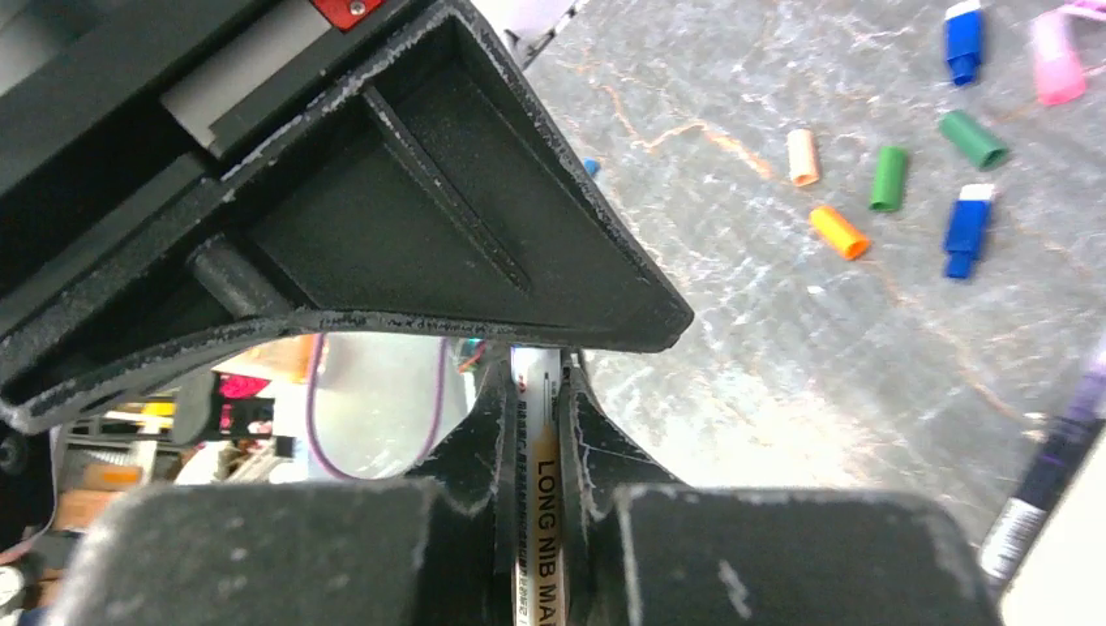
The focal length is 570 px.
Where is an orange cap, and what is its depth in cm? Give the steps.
Position in the image: (835, 228)
Endpoints: (816, 208), (861, 254)
Apparent span = √((861 - 816)² + (254 - 208)²) = 64 px
True span ≈ 3.2 cm
Depth = focal length × true span / apparent span = 570 × 3.2 / 64 = 28.5 cm
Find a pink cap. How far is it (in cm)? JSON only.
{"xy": [1058, 71], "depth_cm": 22.9}
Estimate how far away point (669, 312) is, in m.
0.13
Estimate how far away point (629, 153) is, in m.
0.40
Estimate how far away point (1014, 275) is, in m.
0.22
